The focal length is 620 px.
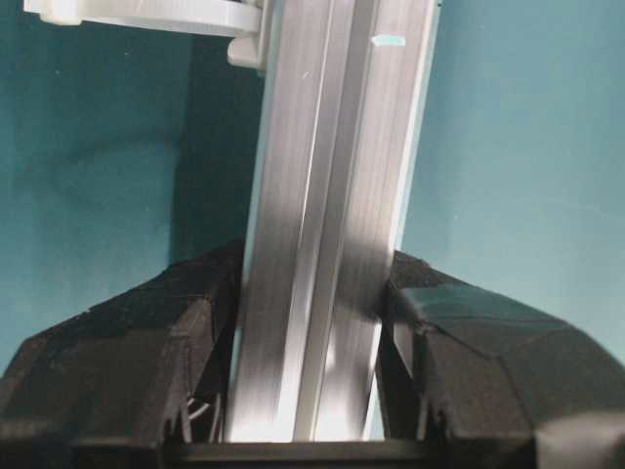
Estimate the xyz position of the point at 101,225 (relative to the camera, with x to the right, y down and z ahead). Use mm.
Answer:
(-55, -1, 170)

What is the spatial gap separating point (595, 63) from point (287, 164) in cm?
10.2

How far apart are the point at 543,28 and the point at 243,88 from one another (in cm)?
8.2

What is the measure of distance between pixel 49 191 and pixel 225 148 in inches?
1.93

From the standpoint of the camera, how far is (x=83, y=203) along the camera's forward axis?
168 mm

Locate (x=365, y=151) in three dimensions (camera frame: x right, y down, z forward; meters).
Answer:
(0.012, -0.015, 0.119)

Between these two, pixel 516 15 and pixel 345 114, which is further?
pixel 516 15

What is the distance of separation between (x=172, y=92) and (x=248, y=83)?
0.020m

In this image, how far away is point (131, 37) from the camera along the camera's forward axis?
0.157 metres

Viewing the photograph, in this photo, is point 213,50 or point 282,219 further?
point 213,50

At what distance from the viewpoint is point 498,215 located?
0.179m

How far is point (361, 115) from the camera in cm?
11.7

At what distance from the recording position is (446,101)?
6.67 inches

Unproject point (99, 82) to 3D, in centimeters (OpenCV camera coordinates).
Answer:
(-5.2, -3.8, 16.1)

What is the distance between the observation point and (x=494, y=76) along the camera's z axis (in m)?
0.169

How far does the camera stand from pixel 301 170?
0.119 metres

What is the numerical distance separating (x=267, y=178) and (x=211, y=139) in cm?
5.2

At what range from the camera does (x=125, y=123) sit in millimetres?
163

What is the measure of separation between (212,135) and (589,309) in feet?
0.400

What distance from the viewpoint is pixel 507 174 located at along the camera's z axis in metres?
0.176
